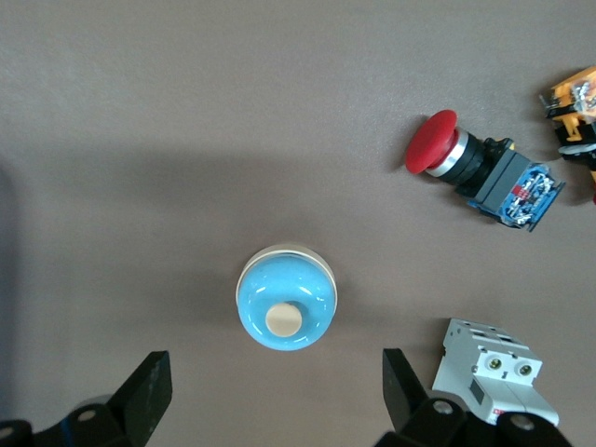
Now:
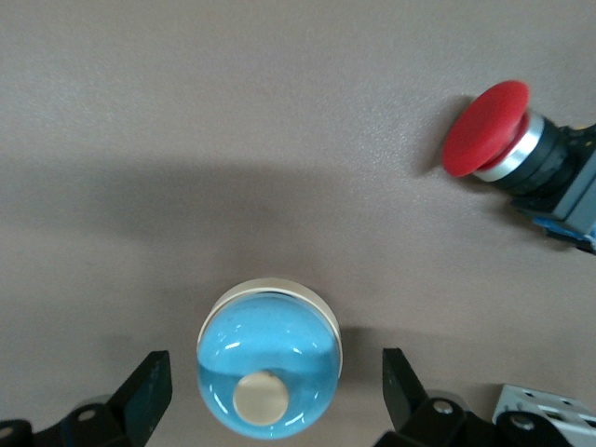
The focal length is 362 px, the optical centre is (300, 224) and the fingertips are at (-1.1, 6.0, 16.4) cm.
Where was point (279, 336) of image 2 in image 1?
[294, 281]
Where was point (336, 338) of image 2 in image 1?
[333, 285]
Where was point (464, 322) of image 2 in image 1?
[423, 275]
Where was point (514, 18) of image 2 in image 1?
[456, 59]
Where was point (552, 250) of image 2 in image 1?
[484, 223]
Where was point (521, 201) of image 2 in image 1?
[459, 189]
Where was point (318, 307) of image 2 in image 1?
[321, 264]
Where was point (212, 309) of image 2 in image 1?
[246, 266]
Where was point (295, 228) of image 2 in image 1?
[303, 208]
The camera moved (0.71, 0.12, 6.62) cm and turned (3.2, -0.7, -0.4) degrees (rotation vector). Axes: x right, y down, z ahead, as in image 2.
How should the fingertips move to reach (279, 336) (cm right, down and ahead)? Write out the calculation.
In image 1: (294, 281)
Lens distortion: small
With the camera's turn undone = (294, 281) rotated by (-3.2, 0.7, 0.4) degrees = (298, 302)
Shift in y = 302 - 336 = -34 px
Pixels from centre = 302 - 224 = 78 px
Depth = (focal length * move down - pixels from centre * move ahead) / shift = (362 * 0.12 - 78 * 6.62) / (-34) = (43.44 - 516.36) / (-34) = -472.92 / (-34) = 13.9 cm
Right of the camera = (x - centre x) * depth / focal length = (279 - 300) * 13.9 / 362 = -0.8 cm
Down from the camera = (y - centre y) * depth / focal length = (336 - 224) * 13.9 / 362 = 4.3 cm
From the fingertips = (right, down, depth) - fingertips = (-0.8, 4.3, 13.9) - (-1.1, 6.0, 16.4) = (0.3, -1.7, -2.5) cm
Between the fingers? no
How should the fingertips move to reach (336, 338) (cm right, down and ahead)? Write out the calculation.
In image 1: (333, 285)
Lens distortion: small
With the camera's turn undone = (333, 285) rotated by (-3.2, 0.7, 0.4) degrees = (337, 306)
Shift in y = 306 - 338 = -32 px
Pixels from centre = 306 - 224 = 82 px
Depth = (focal length * move down - pixels from centre * move ahead) / shift = (362 * 0.12 - 82 * 6.62) / (-32) = (43.44 - 542.84) / (-32) = -499.4 / (-32) = 15.6 cm
Right of the camera = (x - centre x) * depth / focal length = (336 - 300) * 15.6 / 362 = 1.6 cm
Down from the camera = (y - centre y) * depth / focal length = (338 - 224) * 15.6 / 362 = 4.9 cm
From the fingertips = (right, down, depth) - fingertips = (1.6, 4.9, 15.6) - (-1.1, 6.0, 16.4) = (2.7, -1.1, -0.8) cm
Between the fingers? maybe
